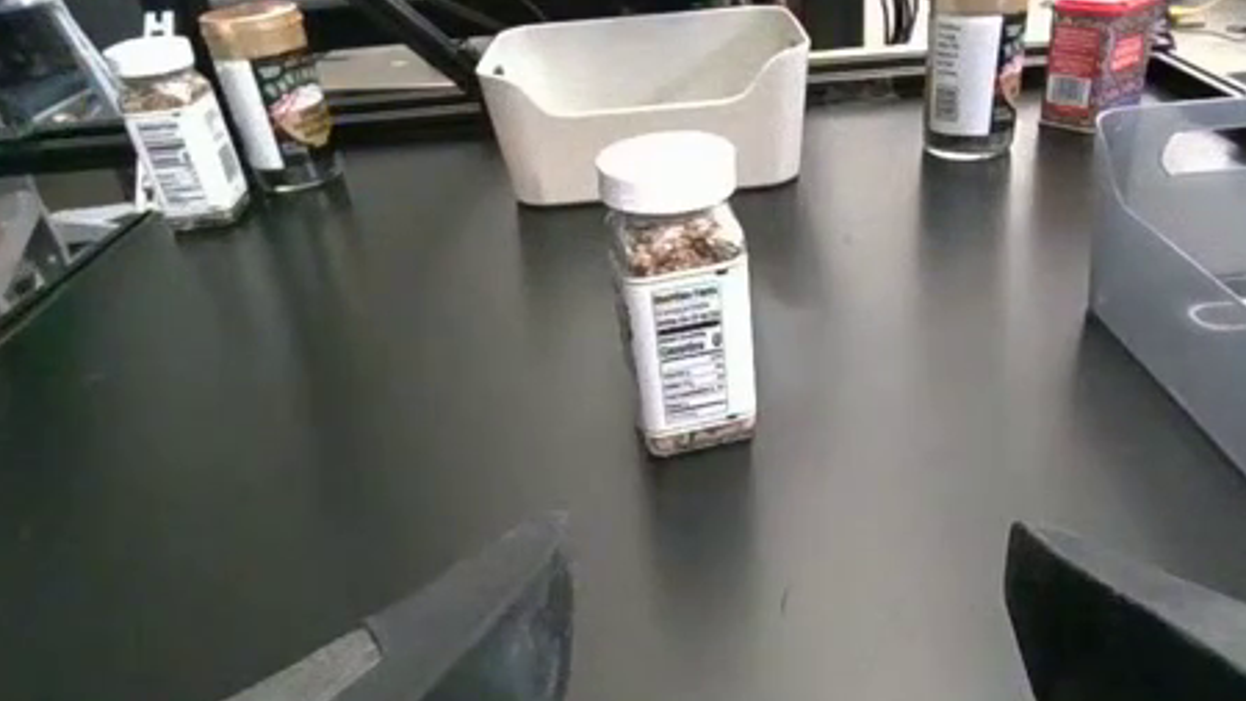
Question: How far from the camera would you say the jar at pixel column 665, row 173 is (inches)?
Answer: The jar at pixel column 665, row 173 sits about 11.1 in away.

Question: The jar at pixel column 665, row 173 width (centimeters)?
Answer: Close to 4.5 cm.

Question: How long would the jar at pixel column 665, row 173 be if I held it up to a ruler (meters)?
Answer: About 0.113 m.

